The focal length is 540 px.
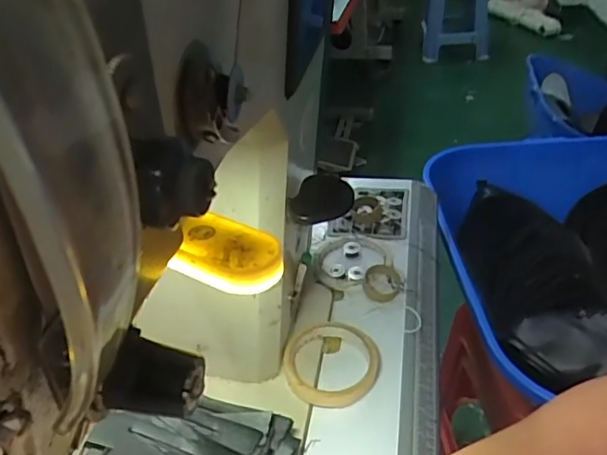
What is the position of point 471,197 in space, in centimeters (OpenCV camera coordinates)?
(30.1, -5.3, 97.0)

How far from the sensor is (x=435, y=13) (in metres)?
2.33

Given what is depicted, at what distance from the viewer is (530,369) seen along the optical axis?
0.65m

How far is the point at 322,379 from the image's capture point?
52.0 cm

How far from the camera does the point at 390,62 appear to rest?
2.31 meters

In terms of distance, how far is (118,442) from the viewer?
0.41m

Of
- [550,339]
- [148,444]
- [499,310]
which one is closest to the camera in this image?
[148,444]

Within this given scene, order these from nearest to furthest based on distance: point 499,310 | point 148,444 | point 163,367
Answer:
point 163,367, point 148,444, point 499,310

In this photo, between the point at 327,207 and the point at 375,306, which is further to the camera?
the point at 375,306

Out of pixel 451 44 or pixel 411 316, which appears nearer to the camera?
pixel 411 316

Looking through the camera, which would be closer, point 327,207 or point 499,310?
point 327,207

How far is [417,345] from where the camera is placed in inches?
21.23

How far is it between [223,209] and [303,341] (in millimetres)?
212

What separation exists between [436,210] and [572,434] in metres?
0.43

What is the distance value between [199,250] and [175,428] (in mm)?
252

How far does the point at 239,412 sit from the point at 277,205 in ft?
0.60

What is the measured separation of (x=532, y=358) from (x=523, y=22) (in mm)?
2130

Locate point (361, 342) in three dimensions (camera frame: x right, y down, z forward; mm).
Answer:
(56, 112, 527)

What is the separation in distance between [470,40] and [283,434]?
197.2 cm

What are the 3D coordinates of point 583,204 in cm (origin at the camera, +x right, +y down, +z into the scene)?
(48.9, -4.1, 94.7)

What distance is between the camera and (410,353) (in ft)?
1.74

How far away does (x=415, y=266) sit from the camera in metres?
0.62

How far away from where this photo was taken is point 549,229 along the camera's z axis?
0.79 m
